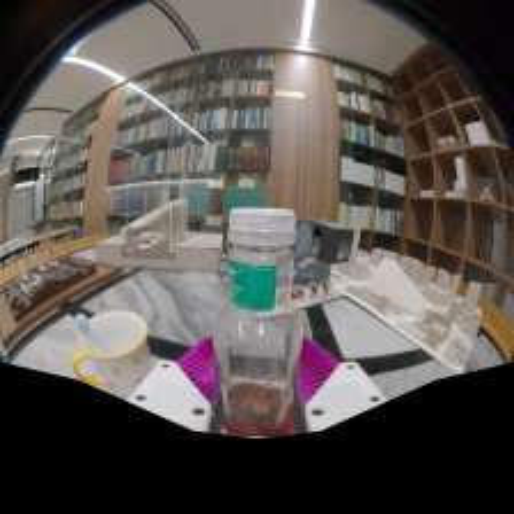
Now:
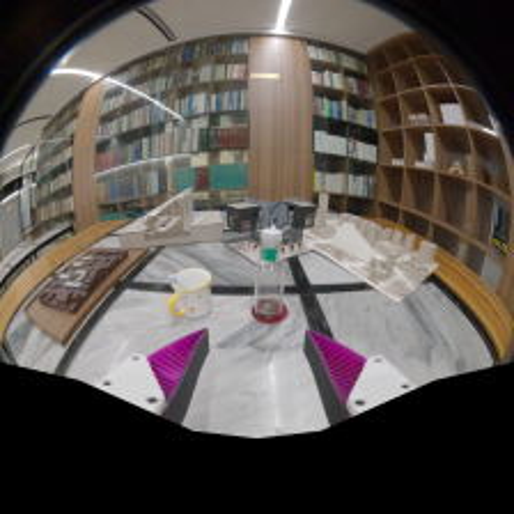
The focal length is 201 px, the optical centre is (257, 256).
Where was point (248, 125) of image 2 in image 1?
[270, 146]
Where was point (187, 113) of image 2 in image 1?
[206, 128]
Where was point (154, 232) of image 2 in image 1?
[133, 249]
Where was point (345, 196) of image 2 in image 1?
[371, 232]
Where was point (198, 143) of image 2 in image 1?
[215, 162]
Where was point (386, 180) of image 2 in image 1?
[414, 214]
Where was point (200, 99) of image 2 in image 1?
[221, 115]
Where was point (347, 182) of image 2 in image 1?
[374, 216]
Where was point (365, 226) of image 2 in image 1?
[407, 263]
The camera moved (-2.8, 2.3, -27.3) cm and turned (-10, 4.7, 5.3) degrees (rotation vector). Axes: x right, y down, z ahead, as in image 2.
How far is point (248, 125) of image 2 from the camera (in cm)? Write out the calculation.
Match in image 1: (270, 146)
Lens distortion: too large to triangulate
Depth by eye ~ 192.0 cm
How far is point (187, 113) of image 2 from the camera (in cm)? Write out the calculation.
Match in image 1: (206, 128)
Lens distortion: too large to triangulate
Depth by eye ~ 182.2 cm
